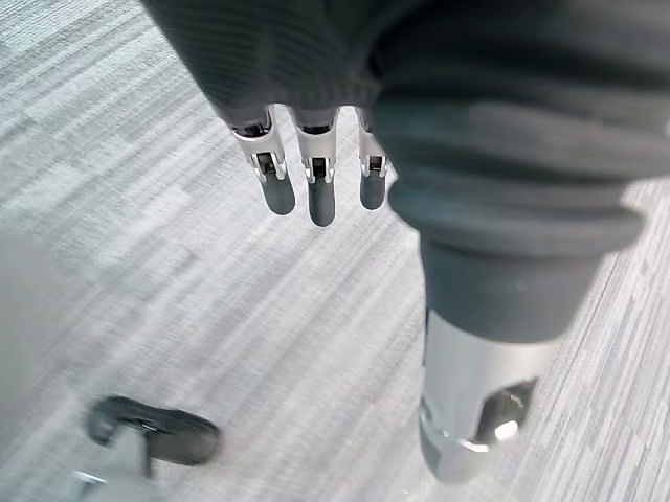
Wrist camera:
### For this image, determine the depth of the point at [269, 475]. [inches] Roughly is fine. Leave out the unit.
21

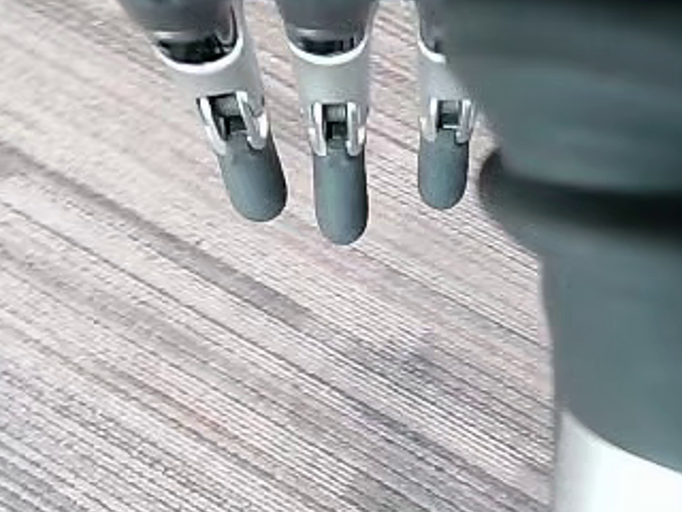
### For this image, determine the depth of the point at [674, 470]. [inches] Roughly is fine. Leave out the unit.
2

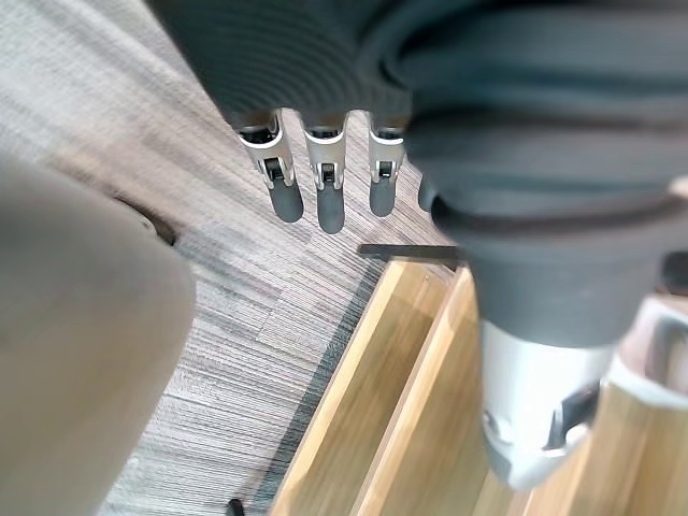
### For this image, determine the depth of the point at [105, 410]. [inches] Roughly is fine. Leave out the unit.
6

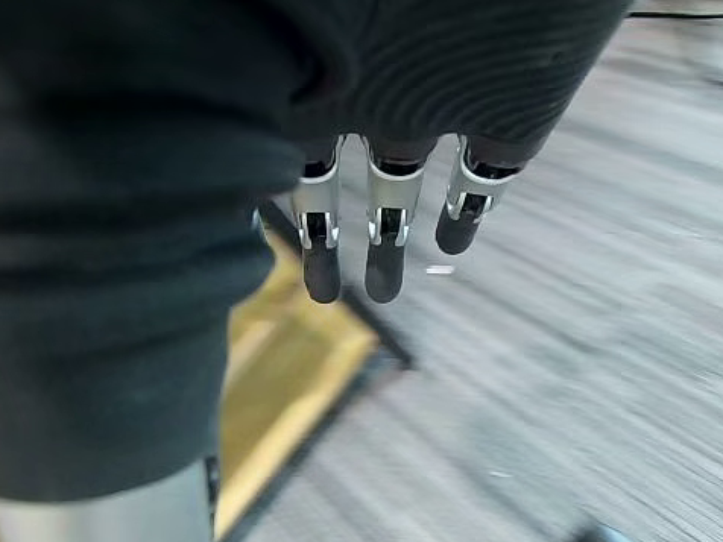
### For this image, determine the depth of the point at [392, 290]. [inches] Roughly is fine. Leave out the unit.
7

